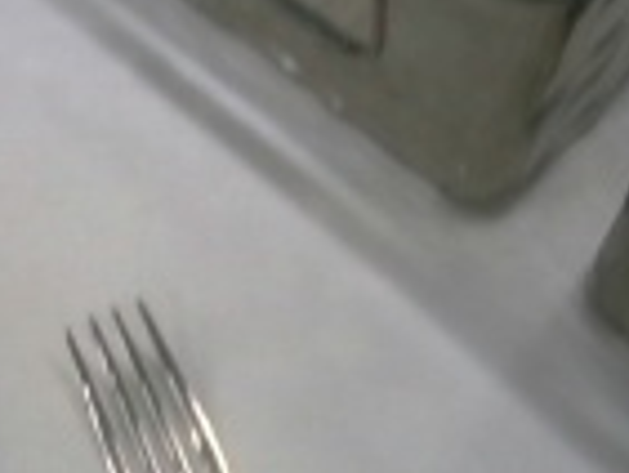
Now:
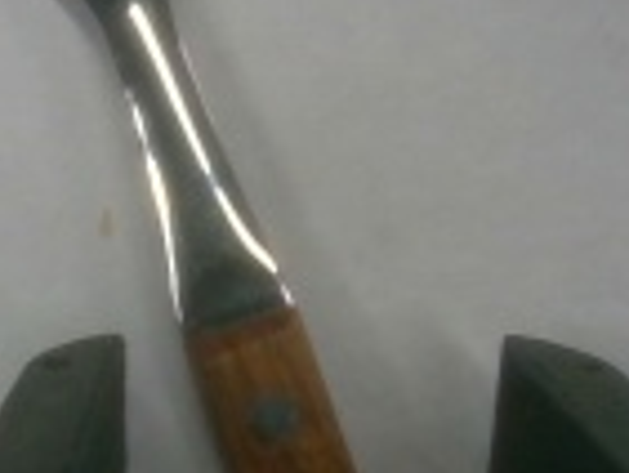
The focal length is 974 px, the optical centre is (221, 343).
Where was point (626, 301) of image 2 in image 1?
out of view
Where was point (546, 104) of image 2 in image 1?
out of view
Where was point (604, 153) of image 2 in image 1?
out of view
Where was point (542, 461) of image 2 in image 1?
on the gripper
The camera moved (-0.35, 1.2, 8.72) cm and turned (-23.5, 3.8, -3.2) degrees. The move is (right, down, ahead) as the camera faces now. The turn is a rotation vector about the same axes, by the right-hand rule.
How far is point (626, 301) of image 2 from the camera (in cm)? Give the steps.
Match in image 1: out of view, so can't triangulate
Estimated depth ≈ 11.8 cm
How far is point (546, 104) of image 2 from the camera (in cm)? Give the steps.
Match in image 1: out of view, so can't triangulate
Estimated depth ≈ 11.7 cm
